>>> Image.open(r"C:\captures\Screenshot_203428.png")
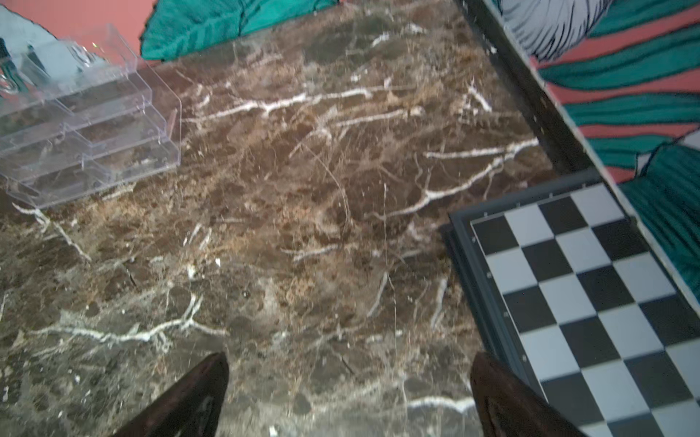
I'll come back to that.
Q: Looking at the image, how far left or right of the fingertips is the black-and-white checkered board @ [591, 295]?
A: 17.7 centimeters right
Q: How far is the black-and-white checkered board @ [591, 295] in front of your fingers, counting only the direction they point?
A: around 7.3 centimeters
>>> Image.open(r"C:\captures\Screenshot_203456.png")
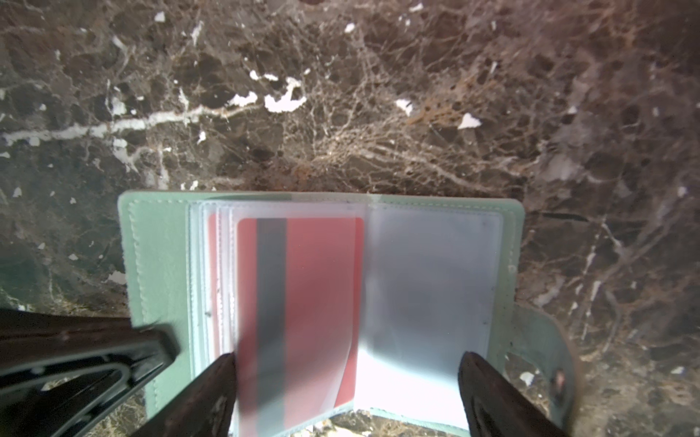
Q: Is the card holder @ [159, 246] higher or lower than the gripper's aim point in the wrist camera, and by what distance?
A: 4.3 centimeters up
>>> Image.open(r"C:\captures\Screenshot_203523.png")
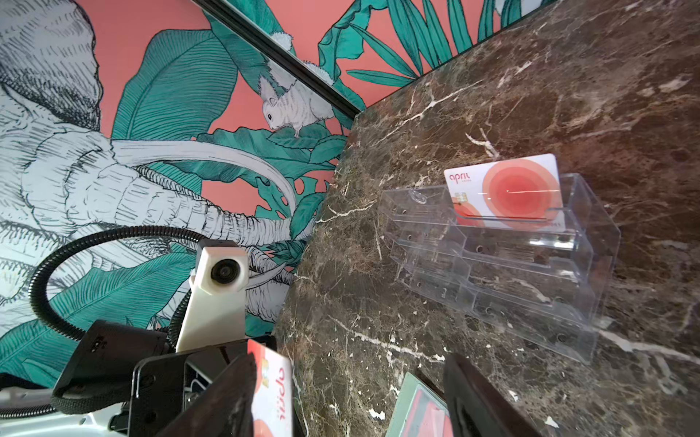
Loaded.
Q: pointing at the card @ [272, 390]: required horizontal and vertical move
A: 3.3 centimeters left, 2.5 centimeters down
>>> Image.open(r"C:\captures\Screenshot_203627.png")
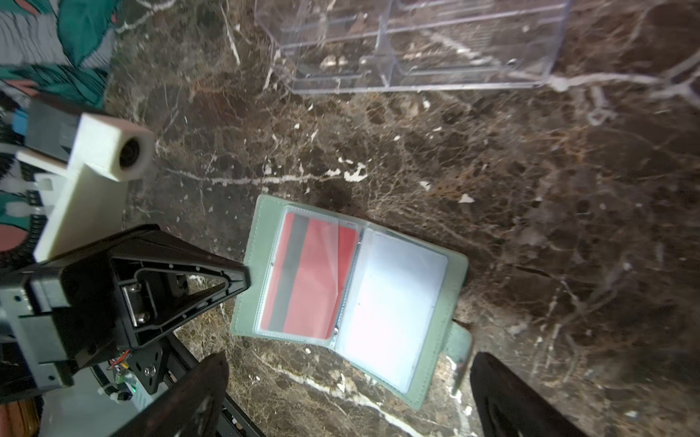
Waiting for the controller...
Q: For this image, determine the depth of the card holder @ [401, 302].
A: around 17.2 centimeters
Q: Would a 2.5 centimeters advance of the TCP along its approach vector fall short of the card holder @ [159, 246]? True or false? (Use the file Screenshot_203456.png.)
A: false
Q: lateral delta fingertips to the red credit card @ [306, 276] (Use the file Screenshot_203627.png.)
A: 2.8 centimeters left
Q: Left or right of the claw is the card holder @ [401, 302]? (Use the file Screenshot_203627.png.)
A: right
